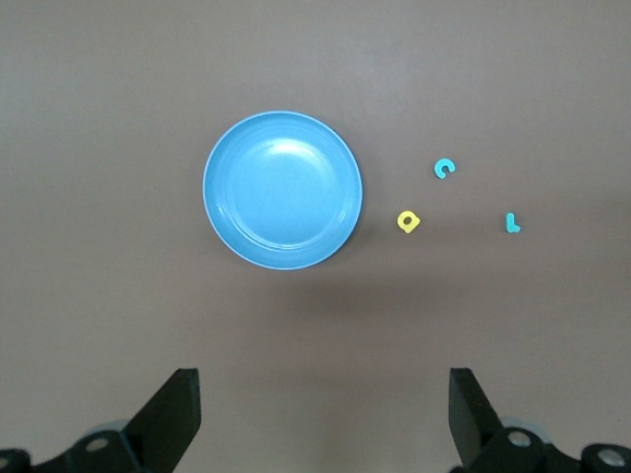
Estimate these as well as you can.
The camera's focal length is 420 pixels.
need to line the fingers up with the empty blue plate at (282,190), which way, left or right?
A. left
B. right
A. left
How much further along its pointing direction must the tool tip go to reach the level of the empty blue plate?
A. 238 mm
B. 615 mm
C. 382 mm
C. 382 mm
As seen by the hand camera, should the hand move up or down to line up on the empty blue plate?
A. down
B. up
B. up
